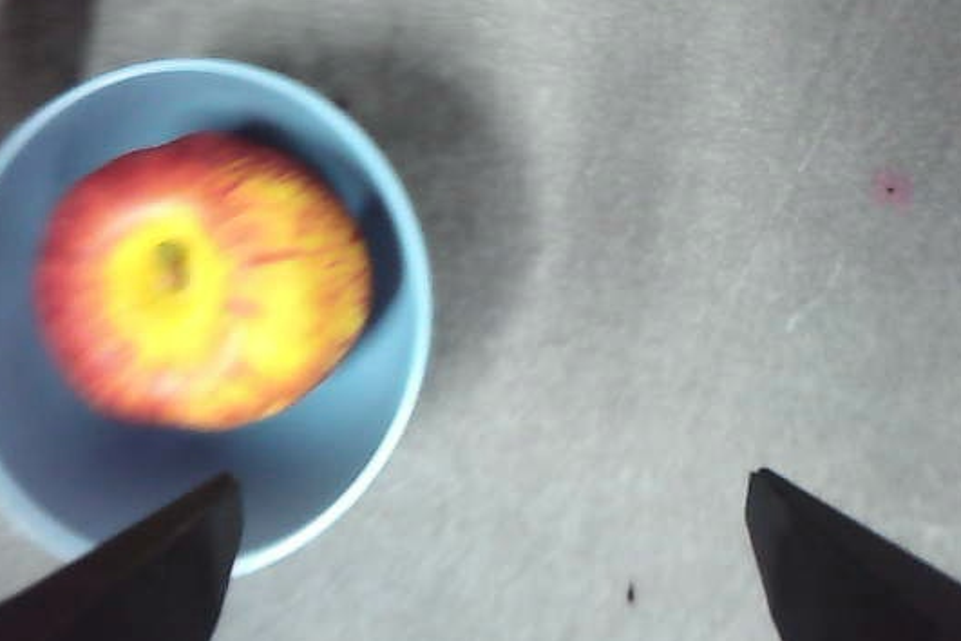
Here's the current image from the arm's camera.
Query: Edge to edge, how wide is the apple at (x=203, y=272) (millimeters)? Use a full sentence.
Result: Measured across, the apple at (x=203, y=272) comes to 75 millimeters.
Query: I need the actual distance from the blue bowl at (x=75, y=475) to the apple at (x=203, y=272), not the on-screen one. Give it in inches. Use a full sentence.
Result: The actual distance between the blue bowl at (x=75, y=475) and the apple at (x=203, y=272) is close to 2.7 inches.
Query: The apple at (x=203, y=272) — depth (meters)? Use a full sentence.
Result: In camera coordinates, the apple at (x=203, y=272) has a depth of 0.183 meters.
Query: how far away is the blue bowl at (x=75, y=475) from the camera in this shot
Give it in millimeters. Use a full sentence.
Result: The camera is separated from the blue bowl at (x=75, y=475) by 206 millimeters.
